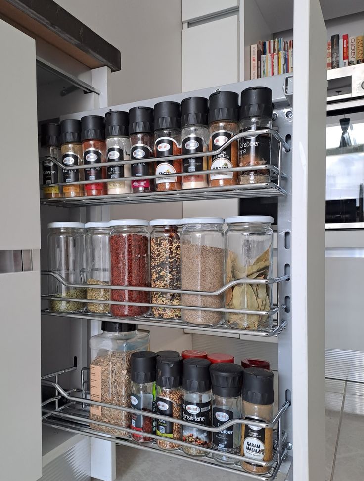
Q: Where along the depth axis is the glass spice jar located at (165, 265), counting from the camera? Tell me briefly.
A: About 0.867 metres.
Q: is the jar of whole spices located at (113, 372) closer than 2 metres to the camera
A: yes
Q: Say the depth of the surface at (116, 275). Answer in a sentence.
A: Its depth is about 0.884 metres.
Q: What distance is the jar of red chili flakes located at (129, 266) from the camera at? Answer in a sentence.
A: I'd estimate 0.877 metres.
Q: Work out how far the surface at (262, 115) is from the camera's viewpoint. Tell me briefly.
A: About 0.771 metres.
Q: For this image, determine the depth of the small spice bottle located at (257, 413). Answer in a sentence.
A: It's roughly 0.776 metres from the lens.
Q: What distance is the surface at (241, 405) from the camera at? Tell me briefly.
A: About 0.807 metres from the camera.
